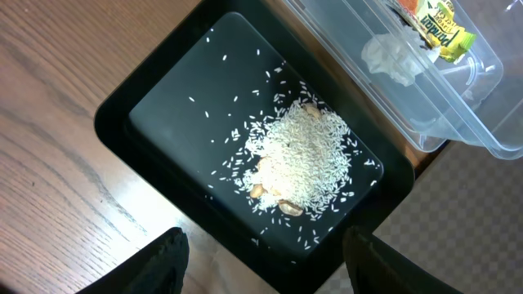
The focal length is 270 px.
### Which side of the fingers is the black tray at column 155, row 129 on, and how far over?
left 0.110 metres

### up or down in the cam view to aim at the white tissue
up

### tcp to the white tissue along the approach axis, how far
0.177 metres

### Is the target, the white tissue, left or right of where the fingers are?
right

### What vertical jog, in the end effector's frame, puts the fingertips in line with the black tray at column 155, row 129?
down 0.030 metres

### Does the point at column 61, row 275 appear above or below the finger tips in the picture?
below

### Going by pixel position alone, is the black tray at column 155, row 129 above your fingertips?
yes

